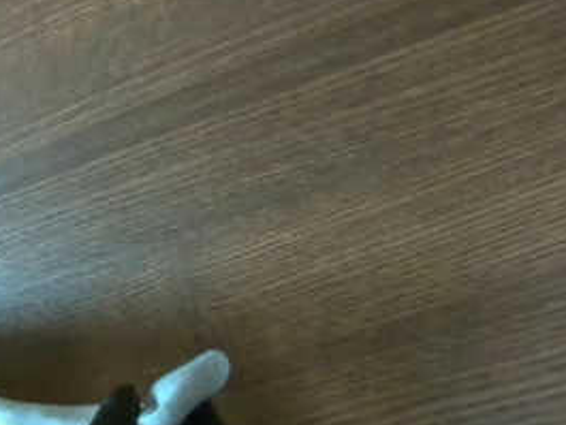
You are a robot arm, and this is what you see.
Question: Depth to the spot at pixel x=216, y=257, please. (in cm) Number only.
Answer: 25.8

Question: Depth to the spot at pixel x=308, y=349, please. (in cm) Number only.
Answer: 24.8

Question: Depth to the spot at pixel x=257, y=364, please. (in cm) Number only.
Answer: 25.0

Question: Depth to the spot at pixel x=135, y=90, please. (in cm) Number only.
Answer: 27.3

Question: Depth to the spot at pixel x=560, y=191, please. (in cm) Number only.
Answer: 24.1

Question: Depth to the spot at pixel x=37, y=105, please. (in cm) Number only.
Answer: 28.1

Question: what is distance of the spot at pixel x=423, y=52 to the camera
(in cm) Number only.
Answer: 25.4

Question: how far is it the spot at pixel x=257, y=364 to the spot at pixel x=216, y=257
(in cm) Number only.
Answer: 4.1

